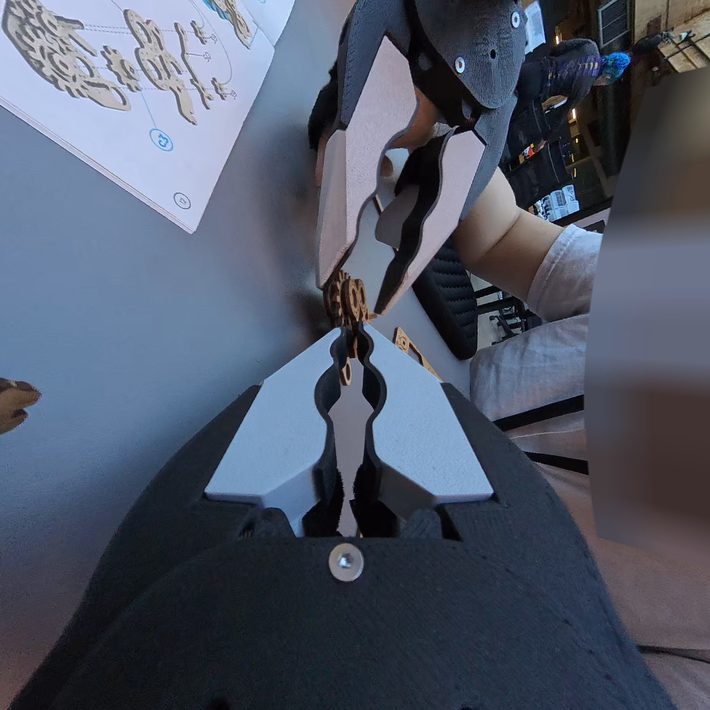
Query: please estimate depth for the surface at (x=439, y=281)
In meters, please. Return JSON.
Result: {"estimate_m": 0.304}
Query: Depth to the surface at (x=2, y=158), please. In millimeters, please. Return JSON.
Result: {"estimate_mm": 82}
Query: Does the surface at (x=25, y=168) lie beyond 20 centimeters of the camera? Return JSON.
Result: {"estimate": false}
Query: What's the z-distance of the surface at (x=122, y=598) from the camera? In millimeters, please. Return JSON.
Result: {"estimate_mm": 49}
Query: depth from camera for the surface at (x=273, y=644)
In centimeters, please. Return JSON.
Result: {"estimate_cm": 4.2}
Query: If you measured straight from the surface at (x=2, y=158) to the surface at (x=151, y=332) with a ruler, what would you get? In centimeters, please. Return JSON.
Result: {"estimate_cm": 5.7}
